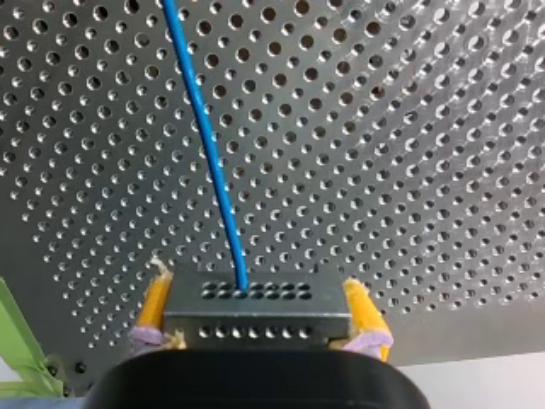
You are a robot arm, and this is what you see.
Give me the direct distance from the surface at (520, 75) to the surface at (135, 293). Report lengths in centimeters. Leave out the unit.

32.7

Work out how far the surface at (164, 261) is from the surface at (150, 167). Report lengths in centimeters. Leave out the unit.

8.5

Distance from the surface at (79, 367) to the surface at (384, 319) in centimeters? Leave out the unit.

28.8

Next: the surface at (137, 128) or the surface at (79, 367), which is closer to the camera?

surface at (137, 128)

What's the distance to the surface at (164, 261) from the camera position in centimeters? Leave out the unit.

41.1

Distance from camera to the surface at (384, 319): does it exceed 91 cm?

Nope.

